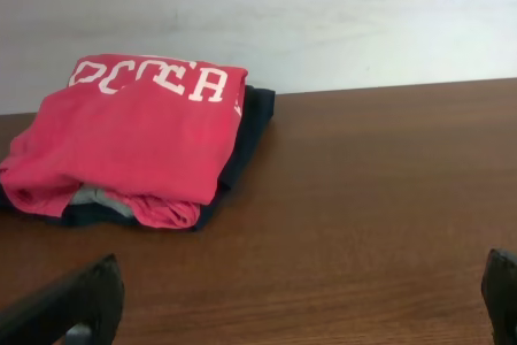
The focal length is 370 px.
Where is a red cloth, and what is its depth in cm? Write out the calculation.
Pixel: (129, 133)
Edge pixels: (27, 128), (232, 149)
Span in the image = sqrt((232 - 27)^2 + (149 - 128)^2) = 206 px
True span ≈ 19.2 cm
Depth = focal length * true span / span in the image = 370 * 19.2 / 206 = 34.5 cm
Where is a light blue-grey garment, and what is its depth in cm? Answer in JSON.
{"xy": [89, 194], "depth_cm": 34.1}
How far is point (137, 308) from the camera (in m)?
0.286
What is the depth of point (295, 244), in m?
0.336
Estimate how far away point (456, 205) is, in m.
0.369
